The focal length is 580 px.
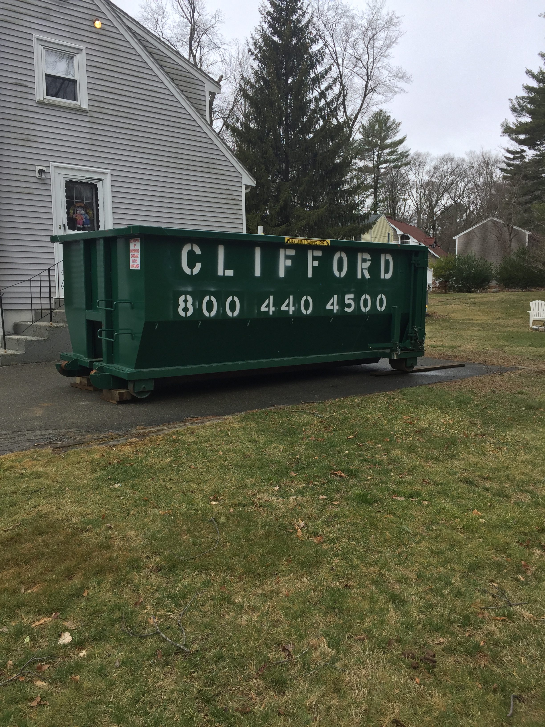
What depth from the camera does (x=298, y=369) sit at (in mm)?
9320

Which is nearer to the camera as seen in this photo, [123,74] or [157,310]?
[157,310]

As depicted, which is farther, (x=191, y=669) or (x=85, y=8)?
(x=85, y=8)

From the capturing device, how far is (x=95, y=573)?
2.99 metres

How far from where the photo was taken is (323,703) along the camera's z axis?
84.7 inches

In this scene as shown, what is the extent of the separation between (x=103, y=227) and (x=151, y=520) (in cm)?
984

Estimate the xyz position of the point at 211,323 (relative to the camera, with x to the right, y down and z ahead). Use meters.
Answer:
(-0.77, -0.50, 7.26)

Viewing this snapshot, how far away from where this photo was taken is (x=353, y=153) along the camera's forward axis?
93.0 ft

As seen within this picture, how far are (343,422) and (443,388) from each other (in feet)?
8.75

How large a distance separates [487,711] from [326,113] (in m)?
27.4

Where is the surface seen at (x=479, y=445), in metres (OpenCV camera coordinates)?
(1.94, 0.77, 5.40)

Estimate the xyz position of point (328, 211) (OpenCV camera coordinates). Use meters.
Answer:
(2.49, -6.78, 25.73)

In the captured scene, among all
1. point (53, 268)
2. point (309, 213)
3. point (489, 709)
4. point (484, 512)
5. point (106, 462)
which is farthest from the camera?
point (309, 213)

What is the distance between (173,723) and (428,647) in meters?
1.11

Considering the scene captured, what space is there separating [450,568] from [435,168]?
63802 mm

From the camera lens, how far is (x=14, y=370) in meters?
9.03

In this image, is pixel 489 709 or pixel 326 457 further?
pixel 326 457

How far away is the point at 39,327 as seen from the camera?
32.9 ft

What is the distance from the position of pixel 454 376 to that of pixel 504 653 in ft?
24.2

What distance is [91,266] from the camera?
727cm

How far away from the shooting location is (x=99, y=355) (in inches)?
297

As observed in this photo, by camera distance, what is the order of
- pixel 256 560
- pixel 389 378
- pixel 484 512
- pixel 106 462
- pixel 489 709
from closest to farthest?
1. pixel 489 709
2. pixel 256 560
3. pixel 484 512
4. pixel 106 462
5. pixel 389 378

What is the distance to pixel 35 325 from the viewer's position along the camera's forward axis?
10227mm
